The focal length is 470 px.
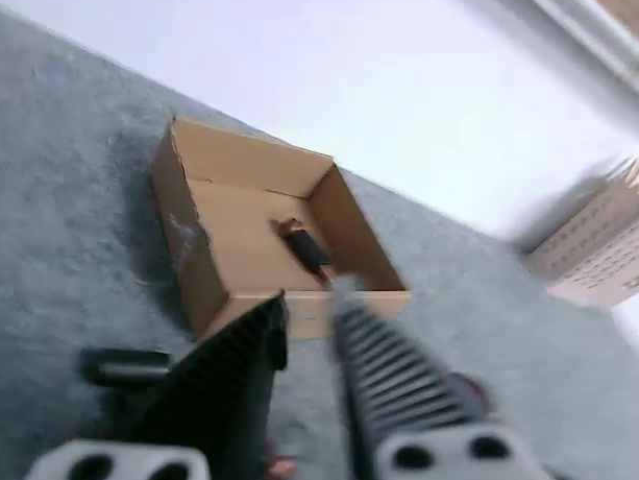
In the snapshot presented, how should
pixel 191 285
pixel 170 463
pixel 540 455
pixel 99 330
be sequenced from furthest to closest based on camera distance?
1. pixel 540 455
2. pixel 191 285
3. pixel 99 330
4. pixel 170 463

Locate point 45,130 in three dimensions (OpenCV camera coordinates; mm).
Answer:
(-184, -73, 315)

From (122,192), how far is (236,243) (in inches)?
3.38

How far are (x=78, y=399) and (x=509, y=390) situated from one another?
1.154ft

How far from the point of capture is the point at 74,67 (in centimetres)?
37.8

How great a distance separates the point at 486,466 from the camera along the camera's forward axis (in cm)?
6.9

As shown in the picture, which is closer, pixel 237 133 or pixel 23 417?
pixel 23 417

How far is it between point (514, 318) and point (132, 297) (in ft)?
1.37

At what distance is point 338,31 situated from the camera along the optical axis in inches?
16.89

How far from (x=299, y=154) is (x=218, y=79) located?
0.390 feet

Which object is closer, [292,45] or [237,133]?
[237,133]

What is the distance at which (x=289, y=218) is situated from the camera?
0.38 m

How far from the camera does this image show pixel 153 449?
0.07 metres

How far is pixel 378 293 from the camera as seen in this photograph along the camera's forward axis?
329 millimetres

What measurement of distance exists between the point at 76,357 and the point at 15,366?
0.03 metres

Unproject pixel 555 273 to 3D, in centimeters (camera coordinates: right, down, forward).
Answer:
(31.2, 4.5, 63.0)

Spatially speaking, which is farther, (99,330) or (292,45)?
(292,45)

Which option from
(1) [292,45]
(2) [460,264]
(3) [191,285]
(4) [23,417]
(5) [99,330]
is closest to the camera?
(4) [23,417]

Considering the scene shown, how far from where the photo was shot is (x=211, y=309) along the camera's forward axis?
0.26 metres

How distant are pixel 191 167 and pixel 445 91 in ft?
0.91

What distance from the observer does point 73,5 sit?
37.9cm

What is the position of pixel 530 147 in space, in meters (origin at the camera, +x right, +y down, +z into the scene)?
(0.244, -0.107, 0.552)

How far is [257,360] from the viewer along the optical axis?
105mm
